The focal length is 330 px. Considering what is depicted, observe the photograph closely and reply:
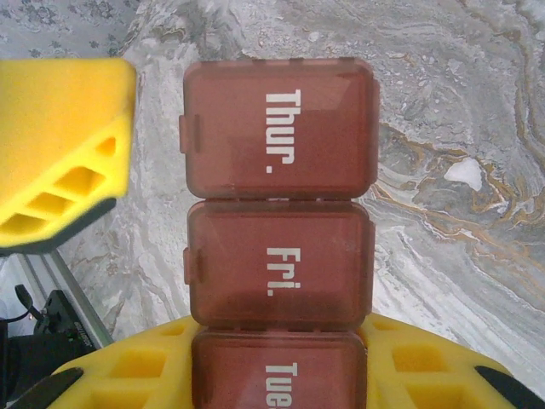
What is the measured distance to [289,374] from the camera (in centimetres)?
7.1

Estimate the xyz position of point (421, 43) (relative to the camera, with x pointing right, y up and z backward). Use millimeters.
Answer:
(106, 116, -237)

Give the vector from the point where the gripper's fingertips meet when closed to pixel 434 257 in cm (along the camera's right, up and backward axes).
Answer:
(9.7, 0.3, -10.8)

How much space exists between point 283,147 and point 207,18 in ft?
1.311

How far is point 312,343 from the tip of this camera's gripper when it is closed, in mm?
25

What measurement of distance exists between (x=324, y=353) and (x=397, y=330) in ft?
0.067

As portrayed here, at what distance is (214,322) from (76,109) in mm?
60

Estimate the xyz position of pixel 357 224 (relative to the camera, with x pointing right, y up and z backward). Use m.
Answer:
(0.017, -0.004, -0.068)

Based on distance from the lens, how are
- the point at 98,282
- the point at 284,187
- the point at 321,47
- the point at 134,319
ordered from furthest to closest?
the point at 98,282 → the point at 134,319 → the point at 321,47 → the point at 284,187

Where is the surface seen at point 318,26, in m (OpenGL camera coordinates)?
(0.040, 0.158, -0.294)

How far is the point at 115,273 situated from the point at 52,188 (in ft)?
1.103

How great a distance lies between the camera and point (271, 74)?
0.214 ft

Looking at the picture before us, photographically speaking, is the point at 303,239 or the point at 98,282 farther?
the point at 98,282

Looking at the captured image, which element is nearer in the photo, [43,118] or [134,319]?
[43,118]

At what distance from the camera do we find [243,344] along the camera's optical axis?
0.233ft

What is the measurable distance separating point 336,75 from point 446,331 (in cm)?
18.1

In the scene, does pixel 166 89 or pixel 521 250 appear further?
pixel 166 89

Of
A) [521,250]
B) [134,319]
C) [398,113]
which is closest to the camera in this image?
[521,250]

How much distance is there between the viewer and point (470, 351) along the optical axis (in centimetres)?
6.7

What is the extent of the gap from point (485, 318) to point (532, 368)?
2.8 centimetres

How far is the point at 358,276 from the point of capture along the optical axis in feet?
0.226

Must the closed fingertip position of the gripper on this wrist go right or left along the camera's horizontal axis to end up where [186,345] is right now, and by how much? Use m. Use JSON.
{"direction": "left", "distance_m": 0.020}

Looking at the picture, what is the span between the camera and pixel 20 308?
0.480 meters

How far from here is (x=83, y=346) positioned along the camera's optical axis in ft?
1.237

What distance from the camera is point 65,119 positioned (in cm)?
7.9

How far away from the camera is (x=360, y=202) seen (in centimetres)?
23.5

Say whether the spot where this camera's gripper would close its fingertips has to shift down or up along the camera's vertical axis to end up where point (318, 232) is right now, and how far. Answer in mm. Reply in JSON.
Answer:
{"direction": "up", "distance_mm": 30}
